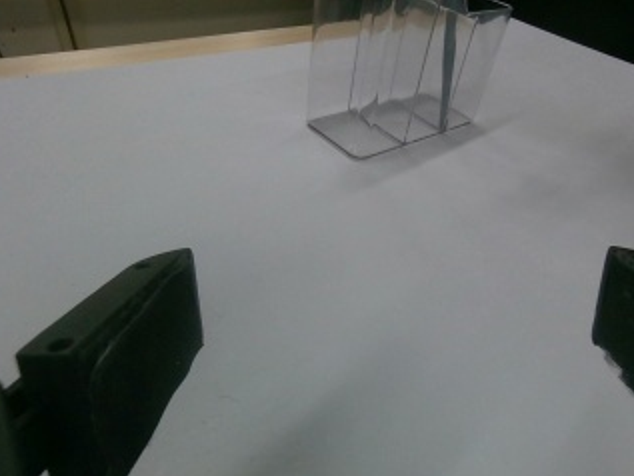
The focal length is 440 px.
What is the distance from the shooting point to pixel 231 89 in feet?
1.103

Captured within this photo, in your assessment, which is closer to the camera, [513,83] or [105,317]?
[105,317]

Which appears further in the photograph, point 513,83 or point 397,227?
point 513,83

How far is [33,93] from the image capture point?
0.301 m

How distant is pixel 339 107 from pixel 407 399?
184 mm

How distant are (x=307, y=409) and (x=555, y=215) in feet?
0.641

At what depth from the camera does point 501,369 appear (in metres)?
0.170

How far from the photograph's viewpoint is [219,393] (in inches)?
6.11

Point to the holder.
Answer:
(411, 67)

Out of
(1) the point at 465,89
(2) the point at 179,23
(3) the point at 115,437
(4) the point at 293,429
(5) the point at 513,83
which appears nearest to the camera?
(3) the point at 115,437

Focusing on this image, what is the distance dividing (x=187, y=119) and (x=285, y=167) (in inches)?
3.23

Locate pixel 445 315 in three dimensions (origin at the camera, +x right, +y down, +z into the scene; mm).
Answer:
(57, 34, 189)

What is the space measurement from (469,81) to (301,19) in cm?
167.2

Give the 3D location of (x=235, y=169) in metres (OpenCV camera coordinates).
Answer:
(-0.047, -0.040, 0.258)

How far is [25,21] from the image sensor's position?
1.193 metres

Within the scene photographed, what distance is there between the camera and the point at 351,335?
178mm

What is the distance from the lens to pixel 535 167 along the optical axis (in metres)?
0.296

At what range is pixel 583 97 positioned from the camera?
1.329 feet
